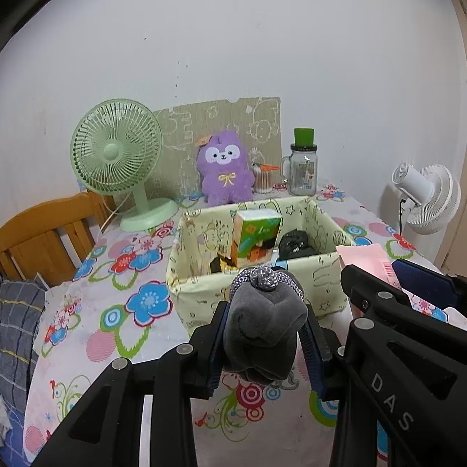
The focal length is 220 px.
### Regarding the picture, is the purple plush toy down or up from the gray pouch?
up

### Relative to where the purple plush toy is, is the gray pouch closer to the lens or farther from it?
closer

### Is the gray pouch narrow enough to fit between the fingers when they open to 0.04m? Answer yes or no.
yes

